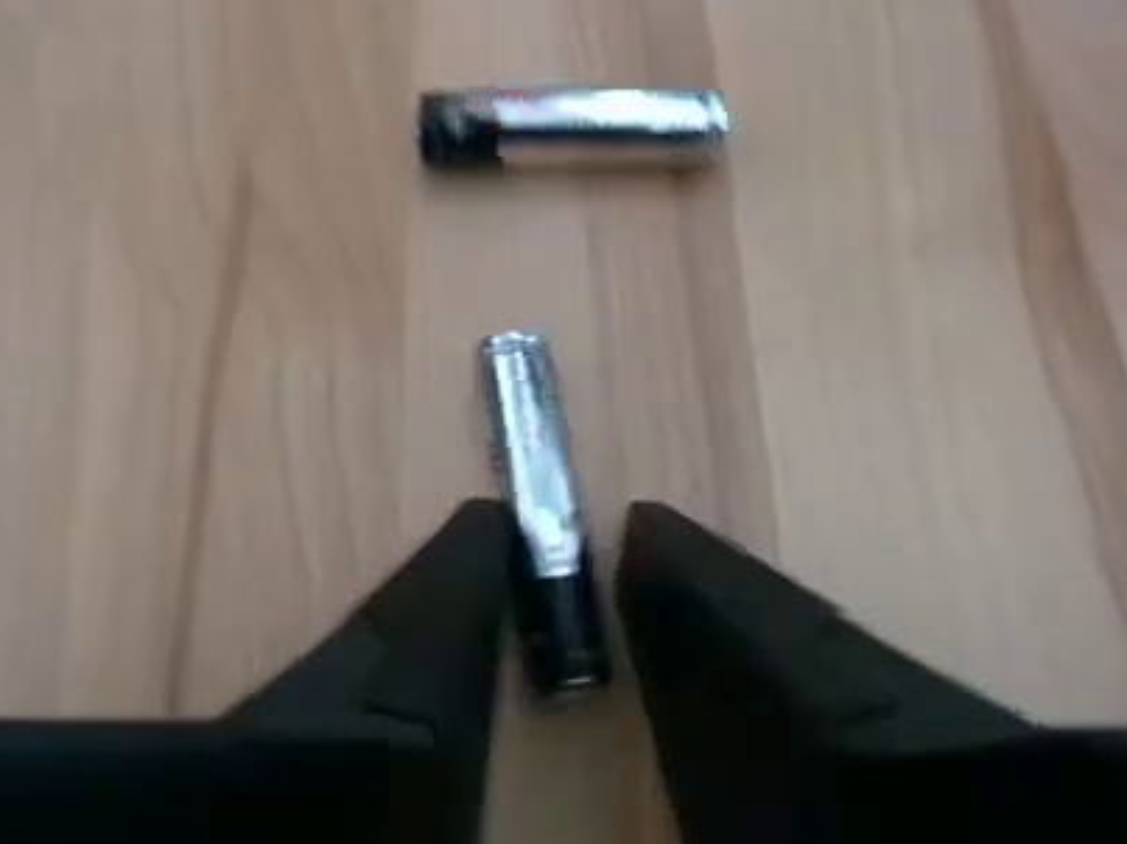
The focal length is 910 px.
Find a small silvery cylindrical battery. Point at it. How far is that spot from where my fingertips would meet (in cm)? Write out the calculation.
Where the fingertips would meet: pixel (571, 526), depth ~ 10.9 cm
Small silvery cylindrical battery: pixel (529, 454), depth ~ 9.6 cm
Ahead = object depth - fingertip depth = 9.6 - 10.9 = -1.3 cm
Right of the fingertips ~ -0.6 cm
Down from the fingertips ~ -1.0 cm
Distance = sqrt(ahead**2 + right**2 + down**2) = sqrt((-1.3)**2 + (-0.6)**2 + (-1.0)**2) = 1.7 cm
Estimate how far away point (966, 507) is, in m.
0.096
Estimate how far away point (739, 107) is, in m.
0.115
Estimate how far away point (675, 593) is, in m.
0.084
